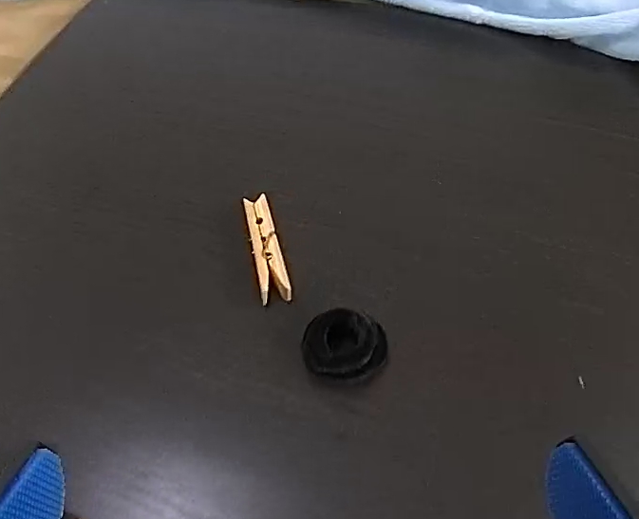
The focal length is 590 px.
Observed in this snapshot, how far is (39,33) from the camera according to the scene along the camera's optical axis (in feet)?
1.859

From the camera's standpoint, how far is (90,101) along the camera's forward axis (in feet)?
1.256

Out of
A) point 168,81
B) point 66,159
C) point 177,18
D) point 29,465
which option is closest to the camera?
point 29,465

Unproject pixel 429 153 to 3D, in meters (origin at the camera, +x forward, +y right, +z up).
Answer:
(0.328, 0.063, 0.061)

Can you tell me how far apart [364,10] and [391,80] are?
8.9 centimetres

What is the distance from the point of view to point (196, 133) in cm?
35.3

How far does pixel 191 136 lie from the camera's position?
1.155 ft

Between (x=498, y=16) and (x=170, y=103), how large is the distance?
0.242 meters

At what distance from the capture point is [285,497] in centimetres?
22.7

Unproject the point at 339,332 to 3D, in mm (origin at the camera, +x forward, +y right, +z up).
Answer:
(257, 9, -32)

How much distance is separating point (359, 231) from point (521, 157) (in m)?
0.109

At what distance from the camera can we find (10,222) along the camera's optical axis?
326mm

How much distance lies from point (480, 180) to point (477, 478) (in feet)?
0.534

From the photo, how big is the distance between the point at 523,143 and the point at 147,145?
0.229 meters

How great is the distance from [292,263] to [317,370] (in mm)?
65

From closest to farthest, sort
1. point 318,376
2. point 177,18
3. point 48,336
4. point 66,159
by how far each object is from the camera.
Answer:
point 318,376 < point 48,336 < point 66,159 < point 177,18

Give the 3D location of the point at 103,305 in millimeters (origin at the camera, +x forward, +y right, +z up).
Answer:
(286, -111, -23)

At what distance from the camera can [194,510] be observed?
22.5 cm

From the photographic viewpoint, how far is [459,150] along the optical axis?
32.7cm

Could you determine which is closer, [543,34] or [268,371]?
[268,371]

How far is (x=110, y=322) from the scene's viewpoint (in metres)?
0.280

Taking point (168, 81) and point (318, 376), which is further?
point (168, 81)

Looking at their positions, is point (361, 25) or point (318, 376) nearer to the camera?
point (318, 376)
